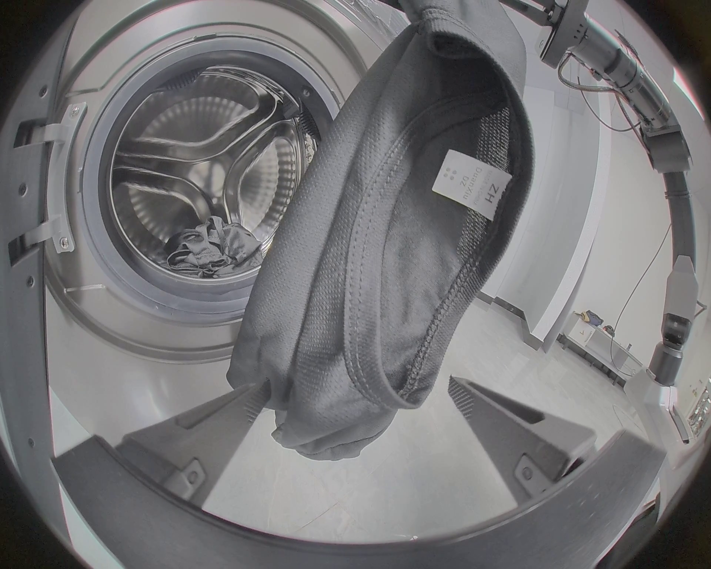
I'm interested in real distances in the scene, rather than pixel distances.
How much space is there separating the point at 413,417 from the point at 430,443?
0.308 ft

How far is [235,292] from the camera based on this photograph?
25.6 centimetres

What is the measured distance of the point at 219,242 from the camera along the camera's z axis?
0.888 ft

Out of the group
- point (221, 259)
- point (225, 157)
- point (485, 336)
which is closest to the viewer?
point (221, 259)

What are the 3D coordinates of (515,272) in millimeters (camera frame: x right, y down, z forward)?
(1902, -130, 1870)

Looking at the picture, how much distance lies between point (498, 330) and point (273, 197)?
1.733 m

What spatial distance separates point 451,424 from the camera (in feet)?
1.587

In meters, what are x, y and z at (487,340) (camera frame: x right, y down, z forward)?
(0.888, 0.383, 1.107)

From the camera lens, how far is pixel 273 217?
1.607 ft

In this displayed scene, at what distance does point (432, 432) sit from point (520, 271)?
2291 mm

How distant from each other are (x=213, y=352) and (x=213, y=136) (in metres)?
0.434

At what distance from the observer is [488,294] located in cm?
201.5

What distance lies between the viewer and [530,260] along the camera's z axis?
174.7 cm

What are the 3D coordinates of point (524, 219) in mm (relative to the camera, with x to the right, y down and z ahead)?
(1904, -727, 1666)

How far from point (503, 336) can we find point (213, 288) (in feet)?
5.633

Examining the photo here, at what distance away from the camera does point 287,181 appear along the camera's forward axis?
18.66 inches

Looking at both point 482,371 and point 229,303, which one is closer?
point 229,303

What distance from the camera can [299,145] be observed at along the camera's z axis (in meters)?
0.445

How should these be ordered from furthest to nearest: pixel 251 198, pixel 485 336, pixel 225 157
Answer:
pixel 485 336 → pixel 251 198 → pixel 225 157

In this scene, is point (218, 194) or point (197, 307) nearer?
point (197, 307)

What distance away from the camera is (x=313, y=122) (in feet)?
0.721

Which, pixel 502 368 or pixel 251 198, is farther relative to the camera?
pixel 502 368

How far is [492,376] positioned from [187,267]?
3.808ft
